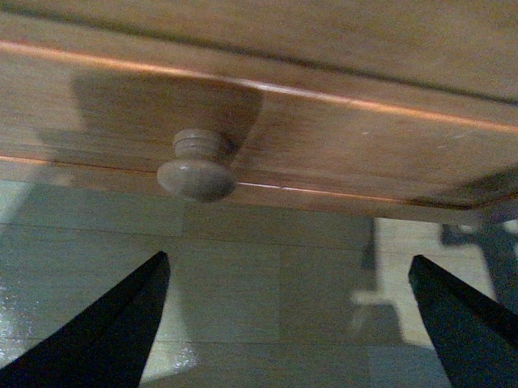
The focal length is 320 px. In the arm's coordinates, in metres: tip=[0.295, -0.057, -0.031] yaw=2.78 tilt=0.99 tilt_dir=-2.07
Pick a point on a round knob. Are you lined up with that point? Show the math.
Round knob: at (197, 166)
Going straight down, the gripper lands at: (205, 326)
Error right in the image ≈ -0.031 m
Error up in the image ≈ 0.020 m
Image right, in the arm's axes = (cos(yaw), sin(yaw)) = (cos(2.78), sin(2.78)) = (-0.935, 0.354)
Image up, in the arm's axes = (-sin(yaw), cos(yaw)) = (-0.354, -0.935)
Move = error right · image right + error up · image up = -0.031 · (-0.935, 0.354) + 0.020 · (-0.354, -0.935) = (0.022, -0.030) m
Goal = tip + move = (0.295, -0.057) + (0.022, -0.030) = (0.317, -0.087) m
Distance to move = √(0.022² + (-0.030)²) = 0.037 m
Lined up (within 0.02 m)? 0.037 ≥ 0.02, so no
